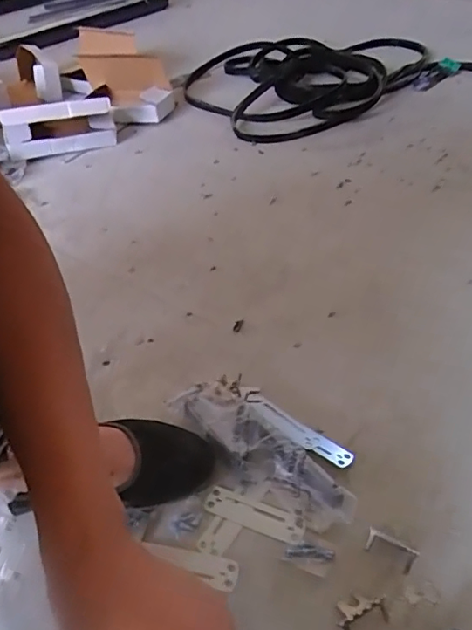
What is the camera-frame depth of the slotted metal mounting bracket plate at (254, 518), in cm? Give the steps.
Edges: (205, 498), (304, 535)
Physical size parallel to the image plane ~ 10.0 cm
Apparent size = sqrt((304 - 205)**2 + (535 - 498)**2) = 106 px
Focal length ~ 510 px
Depth = focal length * physical size / apparent size = 510 * 10.0 / 106 = 48.1 cm
